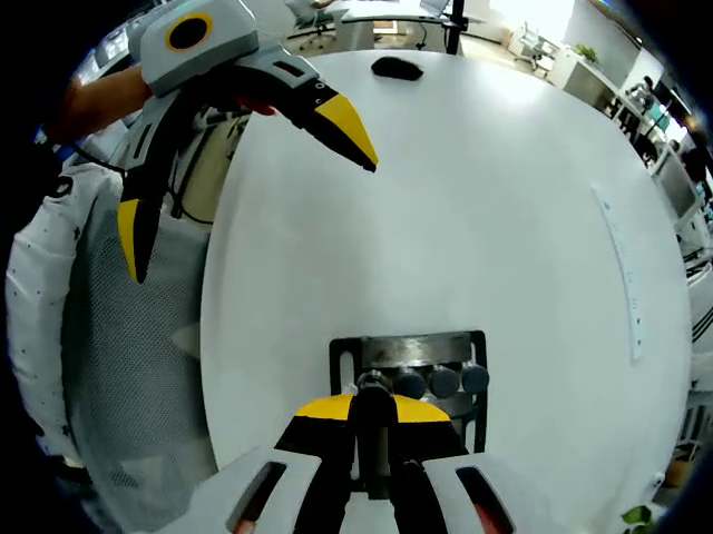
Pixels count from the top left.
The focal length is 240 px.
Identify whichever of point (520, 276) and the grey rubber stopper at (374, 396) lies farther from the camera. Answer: Point (520, 276)
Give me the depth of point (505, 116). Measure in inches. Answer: 10.9 in
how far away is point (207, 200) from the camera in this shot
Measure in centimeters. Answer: 110.9 cm
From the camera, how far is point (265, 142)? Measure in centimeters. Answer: 27.1 cm
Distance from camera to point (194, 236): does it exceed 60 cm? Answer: No
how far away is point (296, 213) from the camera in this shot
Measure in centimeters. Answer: 23.5 cm
